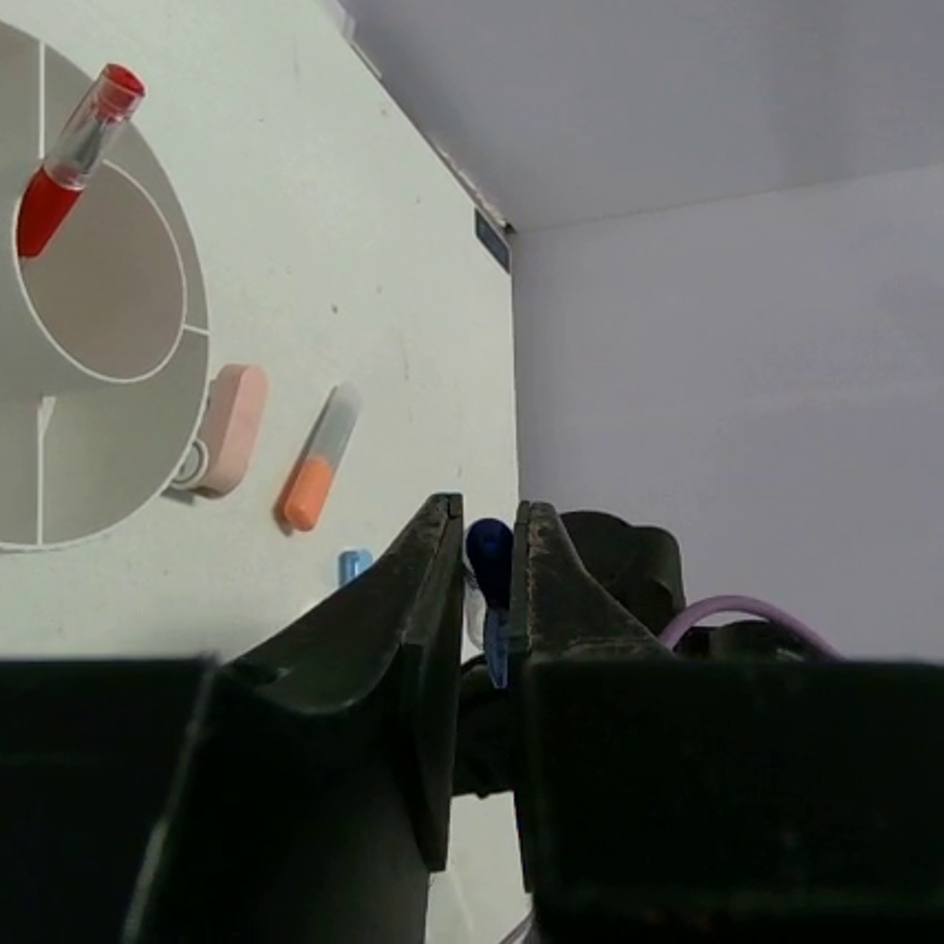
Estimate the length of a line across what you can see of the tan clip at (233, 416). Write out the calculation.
Physical size ≈ 6.5 cm
Edges: (215, 495), (246, 364)
Size in pixels = √((246 - 215)² + (495 - 364)²) = 135 px
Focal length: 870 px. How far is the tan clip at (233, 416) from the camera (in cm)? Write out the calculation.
Distance from the camera = focal length · physical size / size in pixels = 870 · 6.5 / 135 = 41.9 cm
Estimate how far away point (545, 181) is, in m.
0.95
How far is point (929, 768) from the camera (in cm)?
3.2
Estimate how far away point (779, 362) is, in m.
0.94
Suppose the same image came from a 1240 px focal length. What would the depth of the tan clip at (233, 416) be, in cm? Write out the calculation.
Distance from the camera = focal length · physical size / size in pixels = 1240 · 6.5 / 135 = 59.7 cm
